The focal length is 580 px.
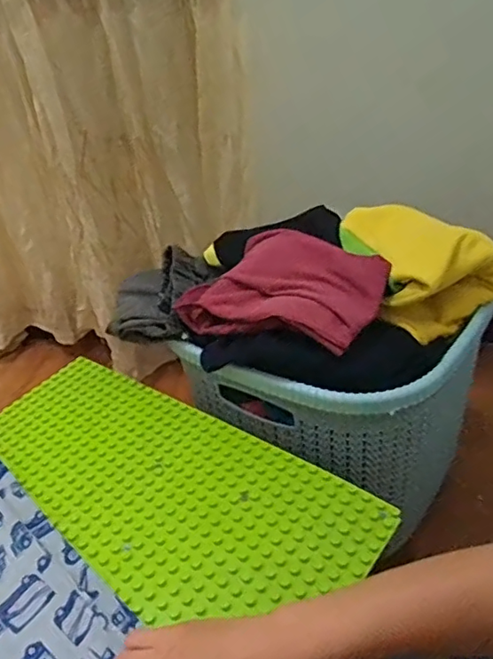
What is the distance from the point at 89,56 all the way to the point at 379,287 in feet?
2.130

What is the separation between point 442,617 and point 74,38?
39.22 inches

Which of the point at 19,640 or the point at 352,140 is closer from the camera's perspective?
the point at 19,640

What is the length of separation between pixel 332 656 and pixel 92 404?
0.457m

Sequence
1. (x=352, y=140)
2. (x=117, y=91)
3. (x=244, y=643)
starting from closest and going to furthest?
(x=244, y=643), (x=352, y=140), (x=117, y=91)

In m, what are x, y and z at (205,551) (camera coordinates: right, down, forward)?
(-0.040, 0.216, 0.567)

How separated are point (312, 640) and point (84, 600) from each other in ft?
0.720

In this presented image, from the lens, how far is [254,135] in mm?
961

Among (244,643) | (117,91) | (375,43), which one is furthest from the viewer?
(117,91)

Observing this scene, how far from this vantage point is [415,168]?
0.646 m

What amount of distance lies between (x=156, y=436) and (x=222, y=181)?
50.6 centimetres

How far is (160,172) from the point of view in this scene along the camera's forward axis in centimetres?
106.2

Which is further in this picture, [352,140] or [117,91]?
[117,91]

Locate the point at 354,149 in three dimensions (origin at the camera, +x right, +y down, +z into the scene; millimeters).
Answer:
(135, -225, 732)

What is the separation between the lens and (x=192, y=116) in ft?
3.177

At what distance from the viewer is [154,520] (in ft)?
1.994

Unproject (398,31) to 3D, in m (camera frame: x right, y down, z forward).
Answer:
(0.135, -0.264, 0.518)

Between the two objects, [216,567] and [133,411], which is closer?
[216,567]

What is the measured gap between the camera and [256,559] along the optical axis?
55.8 centimetres

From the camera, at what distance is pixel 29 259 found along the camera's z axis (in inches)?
50.20

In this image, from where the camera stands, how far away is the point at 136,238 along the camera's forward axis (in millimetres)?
1151

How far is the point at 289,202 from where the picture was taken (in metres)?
0.979

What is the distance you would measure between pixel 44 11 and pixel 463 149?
0.781m
